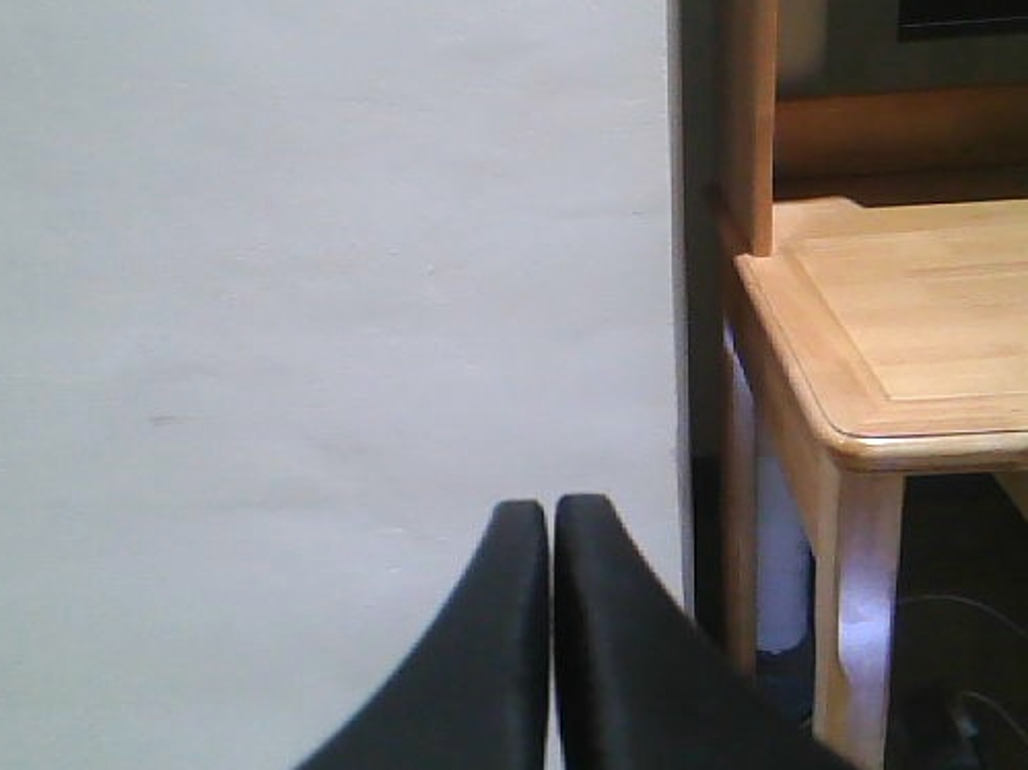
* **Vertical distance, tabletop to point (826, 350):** 0.000 metres.
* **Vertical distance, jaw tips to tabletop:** 0.221 metres.
